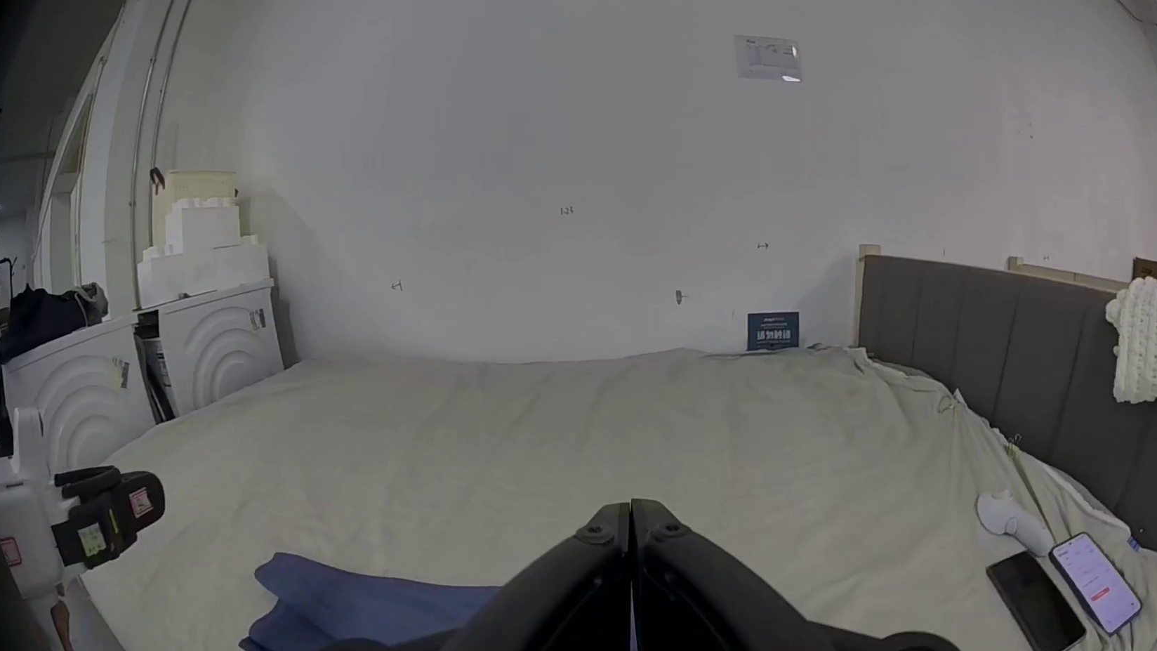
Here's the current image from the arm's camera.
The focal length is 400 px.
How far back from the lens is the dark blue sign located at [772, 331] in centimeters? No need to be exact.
125
